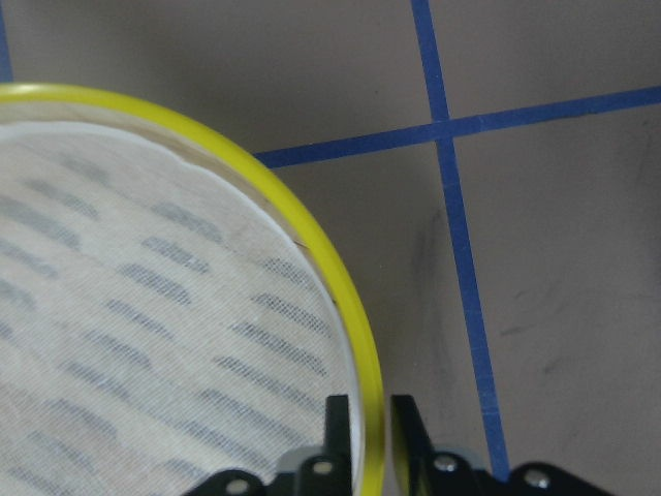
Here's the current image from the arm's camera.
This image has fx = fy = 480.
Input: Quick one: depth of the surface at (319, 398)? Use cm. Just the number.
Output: 19.5
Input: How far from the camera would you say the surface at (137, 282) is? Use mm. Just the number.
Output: 208
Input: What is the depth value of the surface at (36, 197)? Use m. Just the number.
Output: 0.201
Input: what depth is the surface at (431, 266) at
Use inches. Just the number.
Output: 10.5
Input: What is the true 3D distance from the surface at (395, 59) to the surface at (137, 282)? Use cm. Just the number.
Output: 18.2
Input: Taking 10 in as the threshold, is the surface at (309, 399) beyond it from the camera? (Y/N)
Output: N
